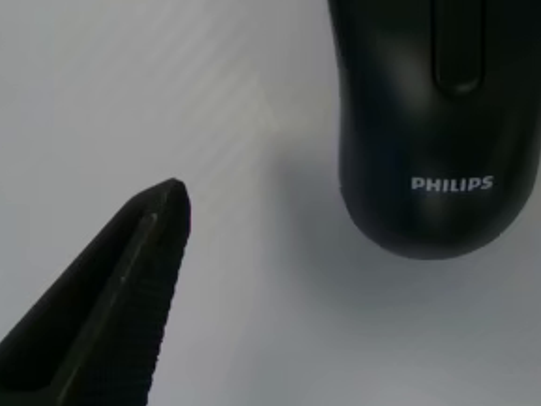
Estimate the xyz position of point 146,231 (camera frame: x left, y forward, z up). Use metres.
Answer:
(0.020, 0.105, -0.005)

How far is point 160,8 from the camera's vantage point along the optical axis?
169 mm

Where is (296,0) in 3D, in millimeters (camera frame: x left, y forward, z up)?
(-8, 163, 54)

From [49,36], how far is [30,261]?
7.2 centimetres

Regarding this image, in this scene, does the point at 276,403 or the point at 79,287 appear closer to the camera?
the point at 79,287

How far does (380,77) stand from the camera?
13.8cm

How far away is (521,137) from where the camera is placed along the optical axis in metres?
0.137

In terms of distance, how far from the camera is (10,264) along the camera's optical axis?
0.206 metres

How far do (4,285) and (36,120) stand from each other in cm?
5.8

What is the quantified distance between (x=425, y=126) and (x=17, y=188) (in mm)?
125

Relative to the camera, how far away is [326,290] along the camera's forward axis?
19.8cm

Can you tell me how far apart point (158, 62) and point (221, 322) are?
8.6 centimetres

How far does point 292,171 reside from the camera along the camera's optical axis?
182mm

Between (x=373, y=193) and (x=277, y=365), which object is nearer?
(x=373, y=193)

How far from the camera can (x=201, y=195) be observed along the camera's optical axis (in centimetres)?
18.9

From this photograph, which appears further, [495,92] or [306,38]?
[306,38]

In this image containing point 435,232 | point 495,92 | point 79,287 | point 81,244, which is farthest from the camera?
point 81,244

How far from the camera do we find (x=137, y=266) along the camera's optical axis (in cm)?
9.8

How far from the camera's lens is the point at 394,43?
13.4 cm

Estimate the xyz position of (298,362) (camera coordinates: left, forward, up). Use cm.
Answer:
(-1.0, 21.0, -5.5)

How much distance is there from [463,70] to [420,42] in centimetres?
1.1

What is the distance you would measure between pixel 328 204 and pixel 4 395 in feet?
0.401

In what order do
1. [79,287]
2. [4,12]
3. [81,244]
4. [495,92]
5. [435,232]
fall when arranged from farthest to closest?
[81,244] > [4,12] > [435,232] > [495,92] > [79,287]
